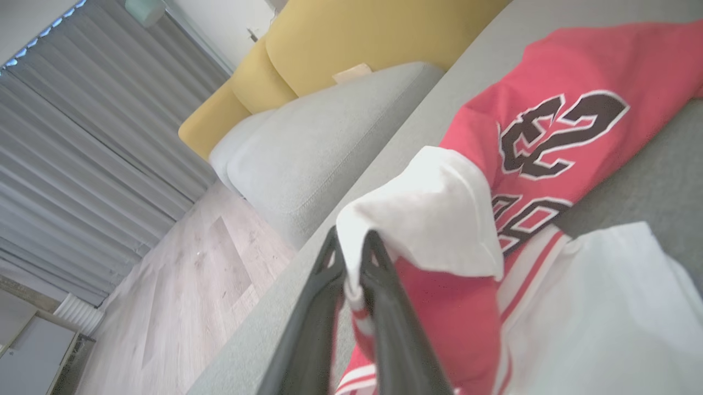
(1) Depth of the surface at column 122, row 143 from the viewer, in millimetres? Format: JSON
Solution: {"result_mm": 2805}
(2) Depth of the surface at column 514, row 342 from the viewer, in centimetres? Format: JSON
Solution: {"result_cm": 14.9}
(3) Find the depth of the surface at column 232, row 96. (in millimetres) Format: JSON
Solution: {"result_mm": 2432}
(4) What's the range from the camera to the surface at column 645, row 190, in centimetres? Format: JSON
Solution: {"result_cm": 15.4}
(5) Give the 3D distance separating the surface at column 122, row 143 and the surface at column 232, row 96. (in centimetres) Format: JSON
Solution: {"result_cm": 146.7}
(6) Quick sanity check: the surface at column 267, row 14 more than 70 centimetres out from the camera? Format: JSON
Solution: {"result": true}
